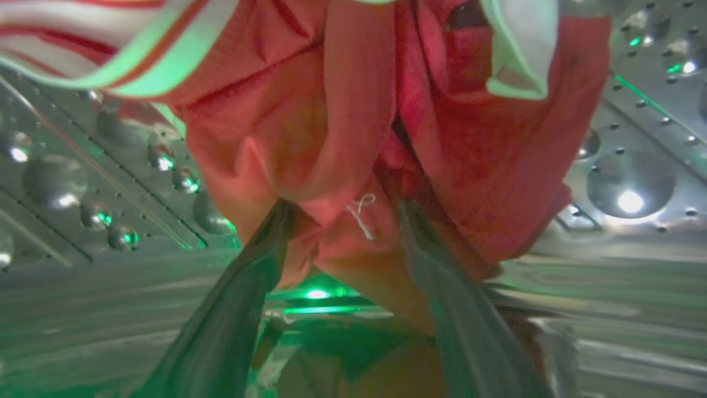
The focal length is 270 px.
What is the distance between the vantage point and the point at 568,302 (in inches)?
7.67
